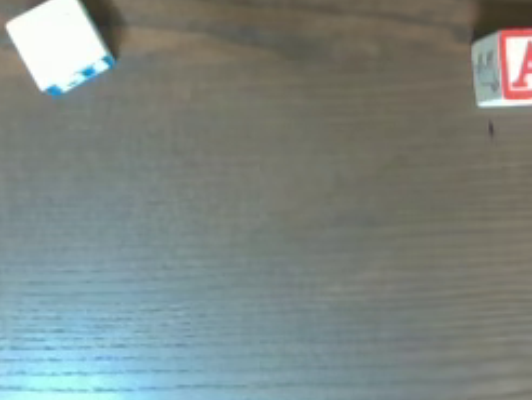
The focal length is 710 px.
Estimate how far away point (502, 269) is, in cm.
31.6
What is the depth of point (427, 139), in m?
0.317
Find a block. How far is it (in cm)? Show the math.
Pixel: (55, 35)
Endpoints: (39, 7), (81, 82)
Apparent span = √((81 - 39)² + (82 - 7)²) = 86 px
Real span ≈ 3.4 cm
Distance from the camera = focal length × real span / apparent span = 710 × 3.4 / 86 = 28.1 cm
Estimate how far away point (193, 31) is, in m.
0.312
